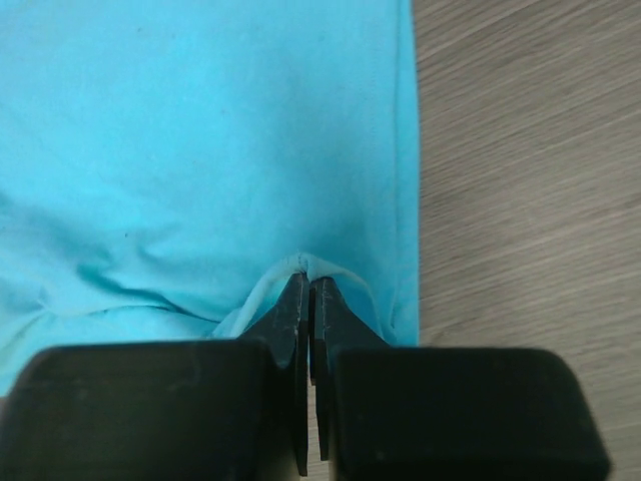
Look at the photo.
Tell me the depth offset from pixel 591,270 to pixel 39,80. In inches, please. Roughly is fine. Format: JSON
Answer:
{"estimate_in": 3}
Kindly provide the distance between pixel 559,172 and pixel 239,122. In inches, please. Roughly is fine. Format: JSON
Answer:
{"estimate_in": 7}
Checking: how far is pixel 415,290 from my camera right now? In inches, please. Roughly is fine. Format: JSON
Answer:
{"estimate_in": 8}
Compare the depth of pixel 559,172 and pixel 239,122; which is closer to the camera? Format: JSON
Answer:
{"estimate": "pixel 559,172"}
